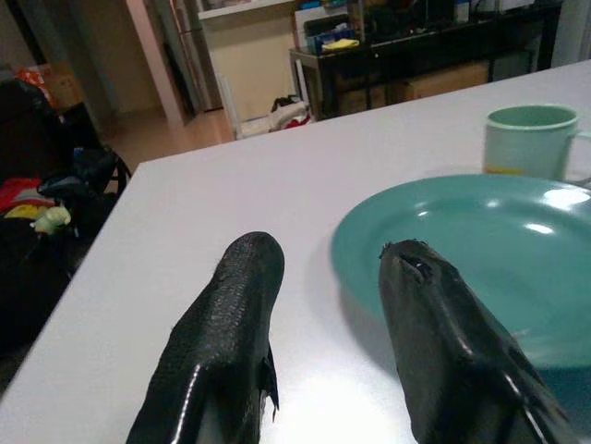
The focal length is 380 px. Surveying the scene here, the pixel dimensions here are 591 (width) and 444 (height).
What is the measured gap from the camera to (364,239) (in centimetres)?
32.2

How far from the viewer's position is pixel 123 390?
10.40 inches

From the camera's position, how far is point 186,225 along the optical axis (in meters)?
0.460

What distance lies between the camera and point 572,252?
28.4cm

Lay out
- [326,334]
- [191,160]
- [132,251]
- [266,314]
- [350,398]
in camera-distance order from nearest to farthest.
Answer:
[266,314]
[350,398]
[326,334]
[132,251]
[191,160]

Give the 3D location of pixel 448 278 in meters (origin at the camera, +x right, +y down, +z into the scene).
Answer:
(0.029, 0.011, 0.072)

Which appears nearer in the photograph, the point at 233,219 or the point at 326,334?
the point at 326,334

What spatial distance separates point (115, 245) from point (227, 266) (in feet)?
1.387

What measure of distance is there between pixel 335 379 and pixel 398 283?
6.92 inches

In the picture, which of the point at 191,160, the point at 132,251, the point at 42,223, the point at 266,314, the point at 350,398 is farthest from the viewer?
the point at 42,223

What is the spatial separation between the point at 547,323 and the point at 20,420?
358 millimetres

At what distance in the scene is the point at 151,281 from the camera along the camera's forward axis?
1.222ft

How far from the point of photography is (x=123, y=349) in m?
0.300

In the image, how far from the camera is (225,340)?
6.0 cm

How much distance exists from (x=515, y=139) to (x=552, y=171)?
4.8 centimetres

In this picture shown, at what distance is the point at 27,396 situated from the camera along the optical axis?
0.912 feet

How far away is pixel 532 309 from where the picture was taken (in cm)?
25.2

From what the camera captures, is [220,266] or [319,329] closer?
[220,266]

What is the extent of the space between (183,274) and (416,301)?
1.082 ft

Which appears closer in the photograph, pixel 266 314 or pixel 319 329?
pixel 266 314

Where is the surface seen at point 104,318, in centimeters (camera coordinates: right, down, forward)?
(-17.3, 8.6, 33.7)

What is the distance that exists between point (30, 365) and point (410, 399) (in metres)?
0.338

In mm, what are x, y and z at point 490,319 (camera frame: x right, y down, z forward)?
(34, 17, 66)
